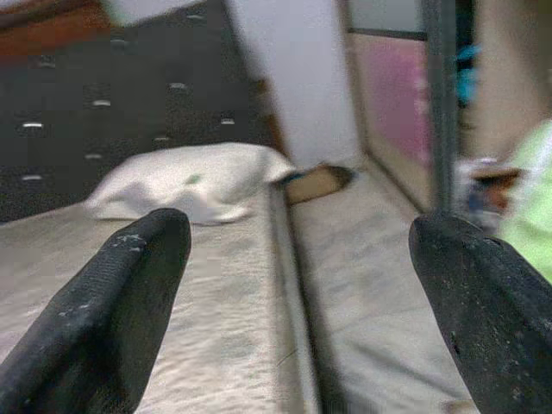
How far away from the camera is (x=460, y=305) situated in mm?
76

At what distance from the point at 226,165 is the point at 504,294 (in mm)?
978

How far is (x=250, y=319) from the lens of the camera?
25.41 inches

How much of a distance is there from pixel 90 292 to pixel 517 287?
2.95 inches

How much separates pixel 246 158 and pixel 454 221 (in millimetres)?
992

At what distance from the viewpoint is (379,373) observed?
927 mm

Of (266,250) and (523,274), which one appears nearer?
(523,274)

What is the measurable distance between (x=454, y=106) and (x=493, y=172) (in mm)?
213

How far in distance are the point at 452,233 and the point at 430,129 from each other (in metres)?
1.069

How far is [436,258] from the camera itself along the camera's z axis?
0.285ft

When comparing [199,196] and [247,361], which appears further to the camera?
[199,196]

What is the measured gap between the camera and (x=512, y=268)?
0.066 m

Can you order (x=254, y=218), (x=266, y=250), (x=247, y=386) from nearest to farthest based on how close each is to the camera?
(x=247, y=386), (x=266, y=250), (x=254, y=218)

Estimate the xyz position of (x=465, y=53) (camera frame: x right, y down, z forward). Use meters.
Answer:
(0.488, -0.400, 0.913)

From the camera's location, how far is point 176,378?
57.6 cm

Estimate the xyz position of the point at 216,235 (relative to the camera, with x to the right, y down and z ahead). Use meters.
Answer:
(-0.161, 0.075, 0.929)

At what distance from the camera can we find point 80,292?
2.39 inches

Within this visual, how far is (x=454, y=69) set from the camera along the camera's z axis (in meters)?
0.929

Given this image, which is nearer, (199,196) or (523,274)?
(523,274)

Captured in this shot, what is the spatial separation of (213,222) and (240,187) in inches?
4.90

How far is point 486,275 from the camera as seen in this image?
6.7cm

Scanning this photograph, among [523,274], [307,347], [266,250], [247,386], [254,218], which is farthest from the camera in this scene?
[254,218]

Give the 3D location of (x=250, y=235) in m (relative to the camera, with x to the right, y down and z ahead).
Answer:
(-0.070, 0.070, 0.891)
